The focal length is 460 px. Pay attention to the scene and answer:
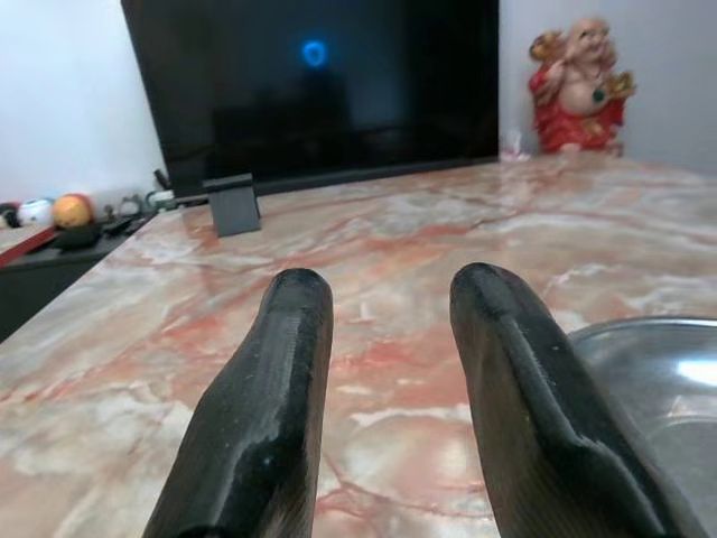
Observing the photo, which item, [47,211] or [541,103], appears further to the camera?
[47,211]

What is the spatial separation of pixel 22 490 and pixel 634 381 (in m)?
0.343

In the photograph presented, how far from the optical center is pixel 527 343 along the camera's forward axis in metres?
0.070

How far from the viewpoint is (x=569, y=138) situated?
1.087 meters

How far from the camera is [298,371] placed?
0.066 meters

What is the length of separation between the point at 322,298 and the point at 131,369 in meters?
0.321

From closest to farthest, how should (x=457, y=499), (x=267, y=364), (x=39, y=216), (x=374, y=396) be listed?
(x=267, y=364), (x=457, y=499), (x=374, y=396), (x=39, y=216)

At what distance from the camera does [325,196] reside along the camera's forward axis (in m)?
0.806

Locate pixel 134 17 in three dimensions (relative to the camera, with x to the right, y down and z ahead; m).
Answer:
(-0.608, -0.669, 1.199)

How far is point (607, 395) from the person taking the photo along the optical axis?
0.063 m

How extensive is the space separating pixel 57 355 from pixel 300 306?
0.401m

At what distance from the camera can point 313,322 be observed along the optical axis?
8.0 centimetres

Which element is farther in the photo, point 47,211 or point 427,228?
point 47,211

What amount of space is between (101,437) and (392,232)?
38.7 cm

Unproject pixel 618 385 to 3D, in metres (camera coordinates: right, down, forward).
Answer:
(0.137, 0.063, 0.240)

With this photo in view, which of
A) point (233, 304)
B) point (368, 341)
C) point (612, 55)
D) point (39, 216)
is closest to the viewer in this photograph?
point (368, 341)

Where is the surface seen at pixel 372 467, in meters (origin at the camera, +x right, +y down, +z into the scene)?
(0.005, 0.104, 0.235)

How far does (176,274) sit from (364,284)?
9.61 inches

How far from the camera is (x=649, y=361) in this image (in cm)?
24.8

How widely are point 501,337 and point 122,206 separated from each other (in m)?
1.656

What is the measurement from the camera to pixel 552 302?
36.6cm

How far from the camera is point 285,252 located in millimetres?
554
